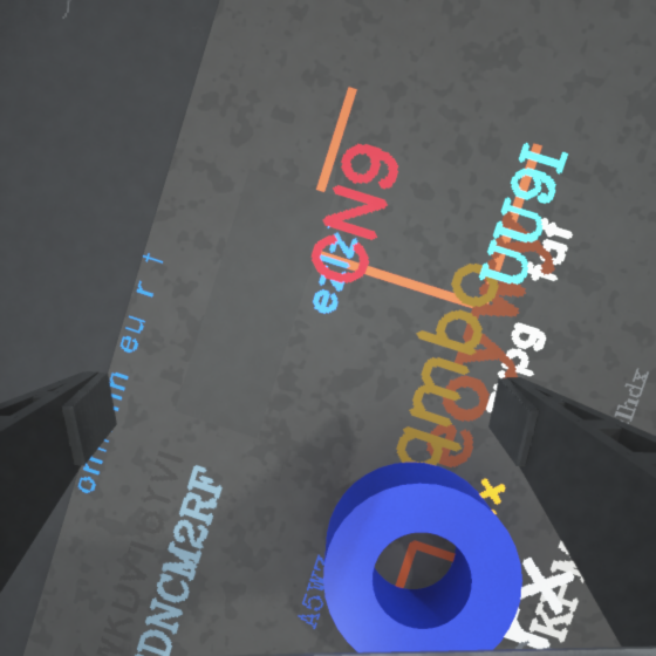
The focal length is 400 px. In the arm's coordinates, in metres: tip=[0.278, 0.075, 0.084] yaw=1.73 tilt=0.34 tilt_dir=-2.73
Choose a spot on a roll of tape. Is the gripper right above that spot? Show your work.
Roll of tape: at (442, 606)
Spot straight below the gripper: (319, 371)
Offset right in the image ≈ 0.044 m
Offset up in the image ≈ -0.077 m
Image right, in the arm's axes = (cos(yaw), sin(yaw)) = (cos(1.73), sin(1.73)) = (-0.159, 0.987)
Image up, in the arm's axes = (-sin(yaw), cos(yaw)) = (-0.987, -0.159)
Move = offset right * image right + offset up * image up = 0.044 * (-0.159, 0.987) + (-0.077) * (-0.987, -0.159) = (0.069, 0.056) m
Goal = tip + move = (0.278, 0.075) + (0.069, 0.056) = (0.347, 0.131) m
Length of the move = sqrt(0.069^2 + 0.056^2) = 0.089 m
Lined up (within 0.02 m)? 0.089 >= 0.02, so no
